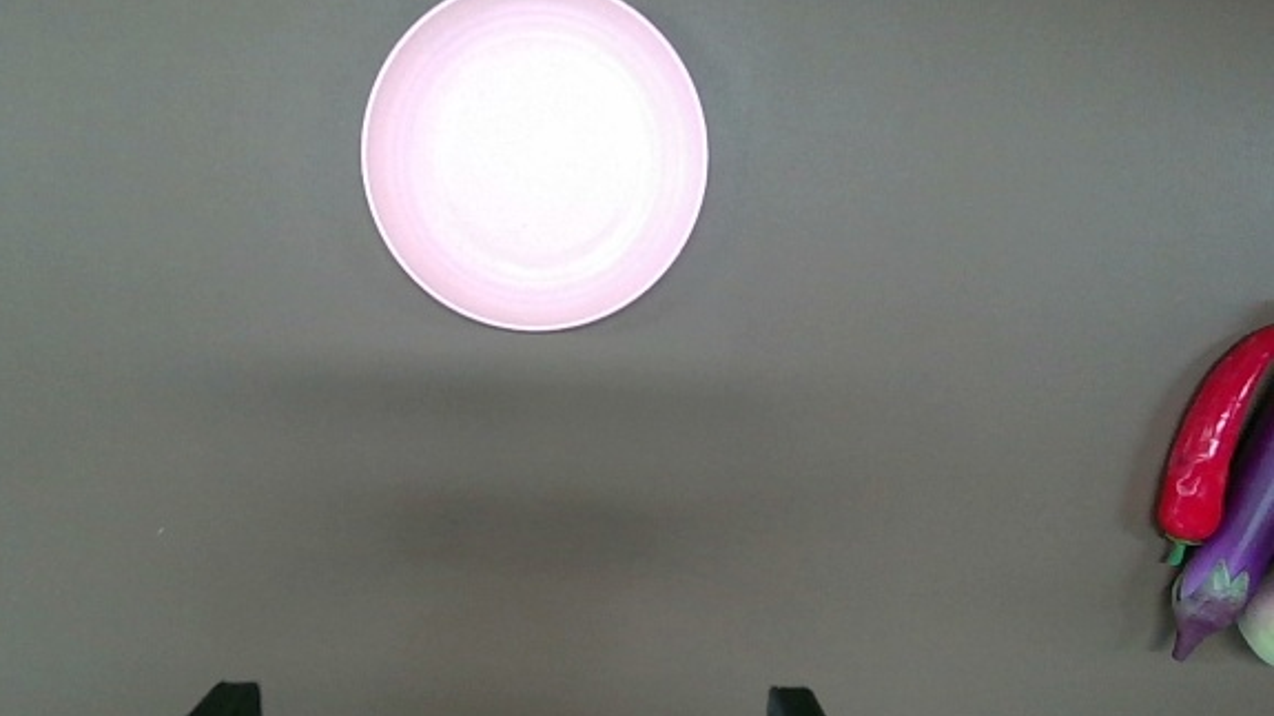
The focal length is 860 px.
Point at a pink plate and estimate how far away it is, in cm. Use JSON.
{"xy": [537, 131], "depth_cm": 50.5}
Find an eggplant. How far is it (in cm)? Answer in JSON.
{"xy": [1226, 568], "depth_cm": 53.6}
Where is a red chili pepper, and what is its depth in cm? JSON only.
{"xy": [1208, 437], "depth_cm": 53.3}
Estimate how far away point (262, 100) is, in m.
0.504
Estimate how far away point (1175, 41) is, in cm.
51.1
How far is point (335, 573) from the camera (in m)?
0.550
